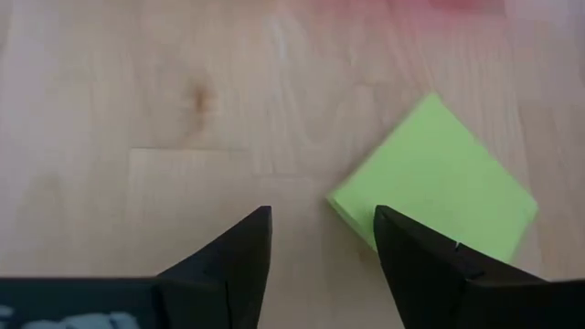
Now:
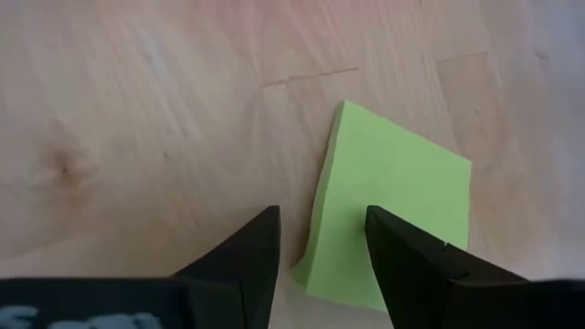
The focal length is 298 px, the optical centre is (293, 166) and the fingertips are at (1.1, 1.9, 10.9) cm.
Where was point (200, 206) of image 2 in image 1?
[280, 157]
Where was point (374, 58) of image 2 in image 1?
[457, 83]
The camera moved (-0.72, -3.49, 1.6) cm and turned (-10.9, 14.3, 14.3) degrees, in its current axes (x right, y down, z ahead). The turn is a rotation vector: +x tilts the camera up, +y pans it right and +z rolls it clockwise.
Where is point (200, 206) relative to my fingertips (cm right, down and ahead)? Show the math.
Match in image 1: (280, 157)
Lens distortion: small
Without the rotation = (280, 157) rotated by (10.9, -14.3, -14.3) degrees = (193, 111)
Parallax in y = 111 - 206 = -95 px
Pixels from centre = 111 - 166 = -55 px
Depth = (focal length · move down - pixels from centre · move ahead) / parallax = (298 · (-3.49) - (-55) · 1.6) / (-95) = (-1040.02 - (-88)) / (-95) = -952.02 / (-95) = 10.0 cm
Right of the camera = (x - centre x) · depth / focal length = (200 - 293) · 10.0 / 298 = -3.1 cm
Down from the camera = (y - centre y) · depth / focal length = (206 - 166) · 10.0 / 298 = 1.3 cm
From the fingertips = (right, down, depth) - fingertips = (-3.1, 1.3, 10.0) - (1.1, 1.9, 10.9) = (-4.2, -0.6, -0.9) cm
Between the fingers? maybe
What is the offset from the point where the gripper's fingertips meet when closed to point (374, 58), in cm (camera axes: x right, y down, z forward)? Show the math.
Match in image 1: (457, 83)
Lens distortion: small
Without the rotation = (457, 83) rotated by (10.9, -14.3, -14.3) degrees = (349, -1)
Parallax in y = -1 - 58 = -59 px
Pixels from centre = -1 - 166 = -167 px
Depth = (focal length · move down - pixels from centre · move ahead) / parallax = (298 · (-3.49) - (-167) · 1.6) / (-59) = (-1040.02 - (-267.2)) / (-59) = -772.82 / (-59) = 13.1 cm
Right of the camera = (x - centre x) · depth / focal length = (374 - 293) · 13.1 / 298 = 3.6 cm
Down from the camera = (y - centre y) · depth / focal length = (58 - 166) · 13.1 / 298 = -4.7 cm
From the fingertips = (right, down, depth) - fingertips = (3.6, -4.7, 13.1) - (1.1, 1.9, 10.9) = (2.5, -6.6, 2.2) cm
Between the fingers? no
